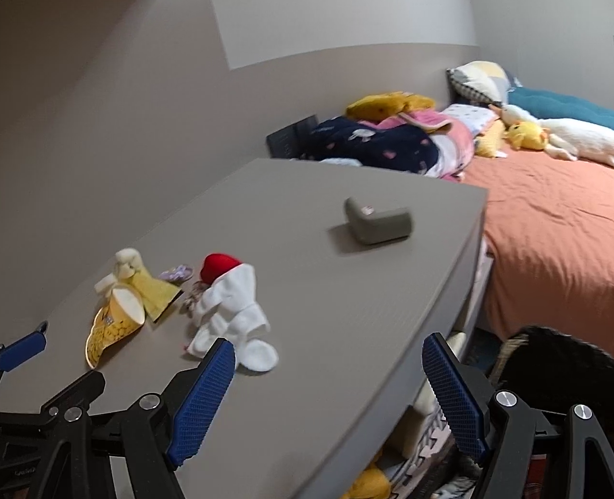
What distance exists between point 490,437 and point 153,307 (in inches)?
12.49

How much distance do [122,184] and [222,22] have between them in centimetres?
38.1

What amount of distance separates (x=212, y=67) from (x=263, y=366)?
21.97 inches

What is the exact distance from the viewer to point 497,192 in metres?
0.795

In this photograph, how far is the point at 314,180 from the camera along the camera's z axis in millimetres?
465

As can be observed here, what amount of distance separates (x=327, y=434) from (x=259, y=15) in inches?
29.57

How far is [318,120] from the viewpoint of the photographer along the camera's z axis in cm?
75.2

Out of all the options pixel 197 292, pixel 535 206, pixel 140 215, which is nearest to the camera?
pixel 197 292

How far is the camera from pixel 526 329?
9.02 inches

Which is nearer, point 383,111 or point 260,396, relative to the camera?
point 260,396

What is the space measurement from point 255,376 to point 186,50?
1.850 ft

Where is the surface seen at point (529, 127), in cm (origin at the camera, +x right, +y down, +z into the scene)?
(101.0, -59.0, 98.7)

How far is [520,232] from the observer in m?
0.640

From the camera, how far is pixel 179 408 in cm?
7.3

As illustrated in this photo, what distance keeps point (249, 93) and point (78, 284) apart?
20.24 inches

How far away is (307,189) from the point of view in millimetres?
446

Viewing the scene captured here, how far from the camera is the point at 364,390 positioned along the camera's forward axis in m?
0.184

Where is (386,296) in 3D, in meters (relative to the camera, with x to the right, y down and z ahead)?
(0.068, 0.040, 0.245)

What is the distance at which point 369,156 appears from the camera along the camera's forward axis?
21.68 inches

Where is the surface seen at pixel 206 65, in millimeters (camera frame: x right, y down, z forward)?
(-206, -366, 479)

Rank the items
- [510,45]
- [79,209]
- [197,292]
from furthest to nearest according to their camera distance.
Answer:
[510,45] > [79,209] > [197,292]

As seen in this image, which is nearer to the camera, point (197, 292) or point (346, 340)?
point (346, 340)

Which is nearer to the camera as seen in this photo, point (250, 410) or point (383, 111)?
point (250, 410)
